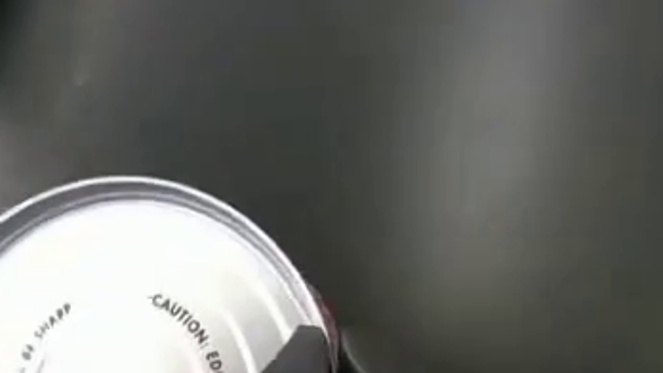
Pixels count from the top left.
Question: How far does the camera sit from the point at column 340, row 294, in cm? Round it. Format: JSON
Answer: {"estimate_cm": 14}

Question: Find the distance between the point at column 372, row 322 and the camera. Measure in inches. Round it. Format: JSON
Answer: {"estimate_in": 5}

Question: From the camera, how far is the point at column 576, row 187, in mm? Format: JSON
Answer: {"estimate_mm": 139}

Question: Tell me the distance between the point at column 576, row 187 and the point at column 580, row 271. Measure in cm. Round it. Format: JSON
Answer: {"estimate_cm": 2}

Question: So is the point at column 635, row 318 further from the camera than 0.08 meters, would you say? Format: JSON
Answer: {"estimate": true}

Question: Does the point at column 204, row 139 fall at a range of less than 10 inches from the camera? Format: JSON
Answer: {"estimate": true}

